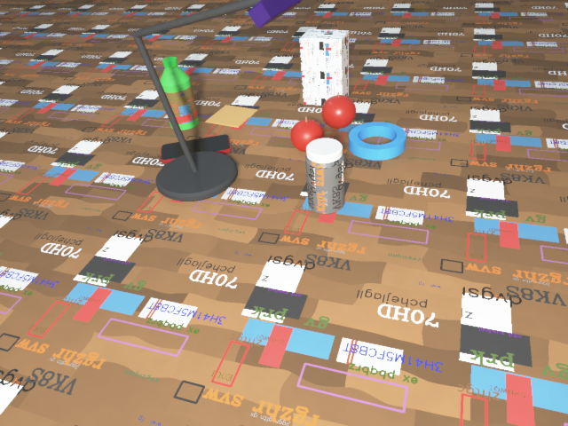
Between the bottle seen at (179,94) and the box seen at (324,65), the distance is 327 millimetres.
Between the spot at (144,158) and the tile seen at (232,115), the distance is 237 millimetres.
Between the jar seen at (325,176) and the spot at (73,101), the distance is 861 millimetres.
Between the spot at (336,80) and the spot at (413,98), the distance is 191 millimetres.
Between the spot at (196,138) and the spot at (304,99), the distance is 276 millimetres.
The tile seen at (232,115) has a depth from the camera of 1107 millimetres.
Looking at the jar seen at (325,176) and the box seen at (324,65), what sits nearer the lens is the jar.
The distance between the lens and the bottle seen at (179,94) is 1026 millimetres.
